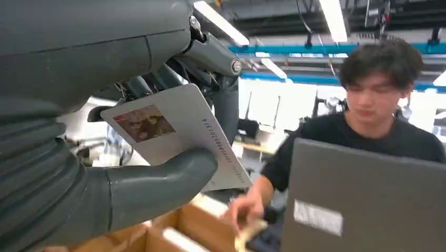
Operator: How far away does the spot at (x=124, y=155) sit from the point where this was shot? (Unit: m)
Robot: approx. 0.763 m
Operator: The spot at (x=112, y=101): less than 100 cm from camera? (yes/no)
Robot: yes
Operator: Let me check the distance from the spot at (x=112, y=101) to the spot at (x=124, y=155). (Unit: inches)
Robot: approx. 7.4 in
